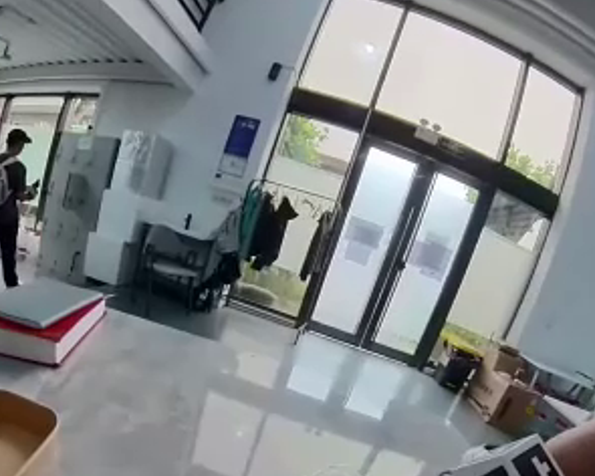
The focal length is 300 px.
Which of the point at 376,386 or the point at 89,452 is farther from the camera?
the point at 376,386

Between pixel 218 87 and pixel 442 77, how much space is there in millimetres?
2608

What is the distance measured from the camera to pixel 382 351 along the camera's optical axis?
3426 mm

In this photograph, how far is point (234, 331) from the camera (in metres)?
2.78

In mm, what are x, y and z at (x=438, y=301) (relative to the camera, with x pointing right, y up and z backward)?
(1687, -690, -3386)

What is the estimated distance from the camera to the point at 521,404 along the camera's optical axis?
2.28 metres

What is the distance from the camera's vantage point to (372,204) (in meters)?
3.55

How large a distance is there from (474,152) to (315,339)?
9.522 feet

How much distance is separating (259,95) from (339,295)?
2.44 metres

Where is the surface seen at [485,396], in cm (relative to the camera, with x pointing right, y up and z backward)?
(199.4, -153.1, -256.1)

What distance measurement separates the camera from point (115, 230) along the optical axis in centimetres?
307.4

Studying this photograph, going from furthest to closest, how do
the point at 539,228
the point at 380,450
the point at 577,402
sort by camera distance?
the point at 539,228 → the point at 577,402 → the point at 380,450

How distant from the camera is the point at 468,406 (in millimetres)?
2617

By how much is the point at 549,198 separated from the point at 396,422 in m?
4.11

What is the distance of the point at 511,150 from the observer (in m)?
3.42

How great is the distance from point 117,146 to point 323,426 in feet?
12.13

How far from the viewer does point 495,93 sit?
11.429 ft

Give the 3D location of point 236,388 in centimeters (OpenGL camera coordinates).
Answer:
(-11.4, -27.0, -50.1)

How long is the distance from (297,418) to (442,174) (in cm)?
363.8

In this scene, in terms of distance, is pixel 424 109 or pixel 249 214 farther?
pixel 424 109

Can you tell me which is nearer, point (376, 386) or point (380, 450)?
point (380, 450)

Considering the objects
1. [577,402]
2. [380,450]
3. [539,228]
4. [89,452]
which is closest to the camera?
[89,452]

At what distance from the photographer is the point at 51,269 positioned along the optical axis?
3.20 meters
